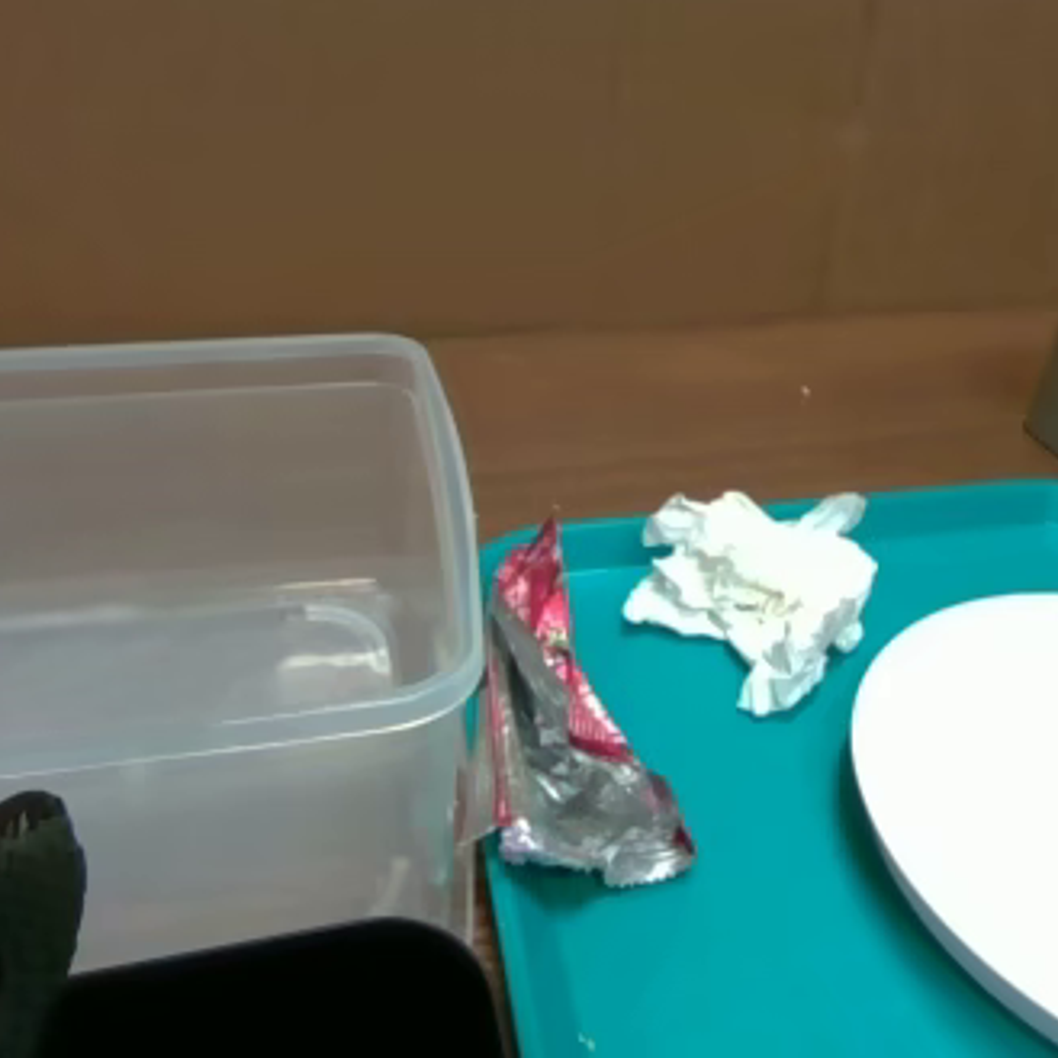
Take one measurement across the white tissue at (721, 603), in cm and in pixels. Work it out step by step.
True size ≈ 8.3 cm
Endpoints: (628, 601), (863, 607)
Size in the image = √((863 − 628)² + (607 − 601)²) = 235 px
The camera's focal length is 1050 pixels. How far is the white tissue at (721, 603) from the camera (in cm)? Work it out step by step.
Distance from the camera = focal length × true size ÷ size in the image = 1050 × 8.3 ÷ 235 = 37.1 cm
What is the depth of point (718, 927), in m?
0.278
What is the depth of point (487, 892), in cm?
27.6
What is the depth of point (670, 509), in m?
0.385
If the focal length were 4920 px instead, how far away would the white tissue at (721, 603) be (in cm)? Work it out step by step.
Distance from the camera = focal length × true size ÷ size in the image = 4920 × 8.3 ÷ 235 = 173.8 cm
